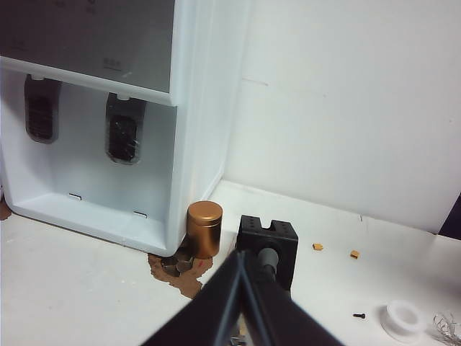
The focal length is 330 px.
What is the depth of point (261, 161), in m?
0.619
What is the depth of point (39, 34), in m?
0.321
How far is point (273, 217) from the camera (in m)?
0.558
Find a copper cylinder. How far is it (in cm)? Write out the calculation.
Position in the image: (204, 213)
Opposite edges: (202, 258), (205, 201)
Size in the image = sqrt((205 - 202)**2 + (258 - 201)**2) = 57 px
Physical size ~ 7.6 cm
Depth = focal length * physical size / size in the image = 330 * 7.6 / 57 = 44.0 cm
